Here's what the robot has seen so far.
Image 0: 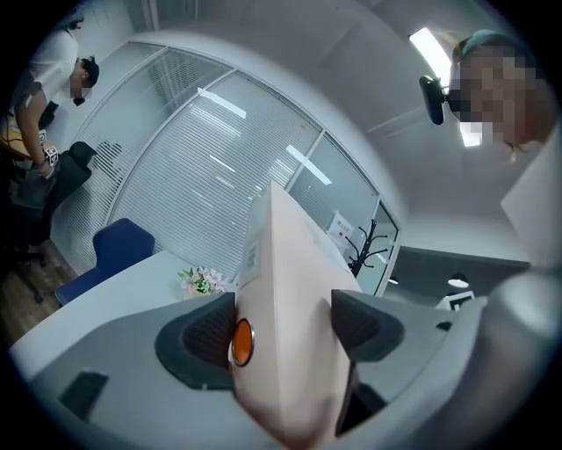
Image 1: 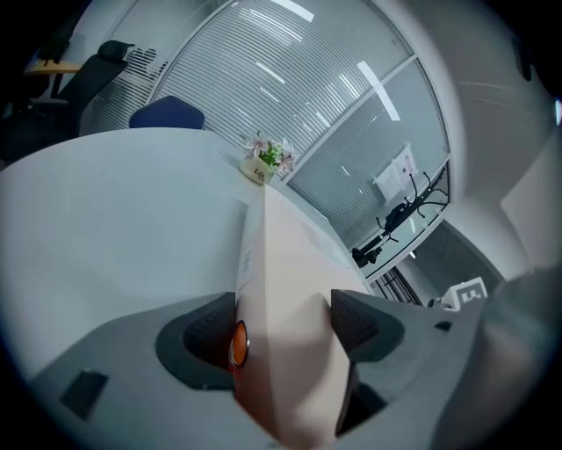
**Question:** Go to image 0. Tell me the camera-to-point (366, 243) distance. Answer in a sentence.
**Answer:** Relative to the camera, point (366, 243) sits at a depth of 0.993 metres.

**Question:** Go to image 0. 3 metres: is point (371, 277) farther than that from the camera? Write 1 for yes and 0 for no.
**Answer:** 0

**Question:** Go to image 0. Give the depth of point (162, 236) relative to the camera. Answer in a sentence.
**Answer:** Seen from the camera, point (162, 236) lies at a depth of 0.698 metres.

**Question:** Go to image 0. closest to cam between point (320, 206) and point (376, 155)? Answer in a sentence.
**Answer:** Comparing how far point (320, 206) and point (376, 155) are from the camera, the nearer is point (320, 206).

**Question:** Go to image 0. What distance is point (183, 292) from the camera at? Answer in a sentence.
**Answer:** From where the picture was taken, point (183, 292) is about 0.432 metres away.

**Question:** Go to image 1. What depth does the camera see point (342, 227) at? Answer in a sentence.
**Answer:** Seen from the camera, point (342, 227) lies at a depth of 1.120 metres.

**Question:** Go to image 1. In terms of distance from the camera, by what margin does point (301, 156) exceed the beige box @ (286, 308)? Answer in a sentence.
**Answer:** The camera's distance to point (301, 156) is greater than its distance to the beige box @ (286, 308) by 0.686 metres.

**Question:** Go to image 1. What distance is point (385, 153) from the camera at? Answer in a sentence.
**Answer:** From the lens, point (385, 153) is about 0.759 metres away.

